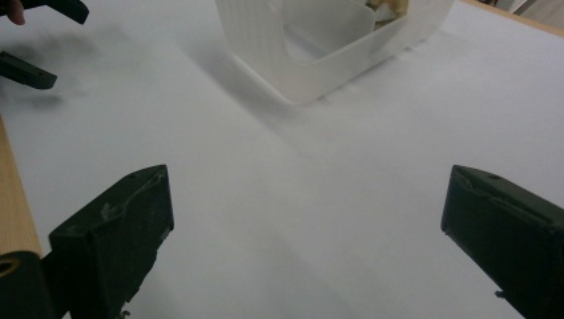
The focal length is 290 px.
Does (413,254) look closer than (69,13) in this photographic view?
Yes

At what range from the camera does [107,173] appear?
8.94 inches

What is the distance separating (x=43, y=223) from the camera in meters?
0.204

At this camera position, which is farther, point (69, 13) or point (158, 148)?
point (69, 13)

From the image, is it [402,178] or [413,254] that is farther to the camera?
[402,178]

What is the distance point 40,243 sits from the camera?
0.195 m

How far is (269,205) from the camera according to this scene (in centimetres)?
20.5

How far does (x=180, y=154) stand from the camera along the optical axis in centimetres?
23.5

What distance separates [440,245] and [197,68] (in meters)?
0.269

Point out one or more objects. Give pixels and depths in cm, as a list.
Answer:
- container (319, 45): 31.0 cm

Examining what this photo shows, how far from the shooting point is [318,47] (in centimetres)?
31.2

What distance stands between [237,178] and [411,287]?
136mm

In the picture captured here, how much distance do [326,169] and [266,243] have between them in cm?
7.3

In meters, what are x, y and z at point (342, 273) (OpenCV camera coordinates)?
(0.038, 0.069, 0.177)

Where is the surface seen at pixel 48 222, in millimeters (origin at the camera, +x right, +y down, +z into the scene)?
(-165, 44, 204)

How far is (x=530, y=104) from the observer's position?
0.258 metres

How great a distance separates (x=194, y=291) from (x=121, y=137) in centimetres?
15.2

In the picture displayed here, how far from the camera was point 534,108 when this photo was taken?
255 millimetres
